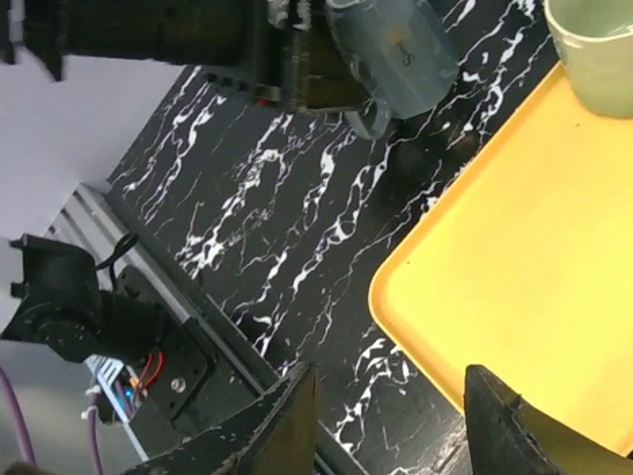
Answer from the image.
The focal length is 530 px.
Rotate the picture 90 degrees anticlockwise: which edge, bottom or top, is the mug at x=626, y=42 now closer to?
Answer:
top
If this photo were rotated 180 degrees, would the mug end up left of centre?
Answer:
yes
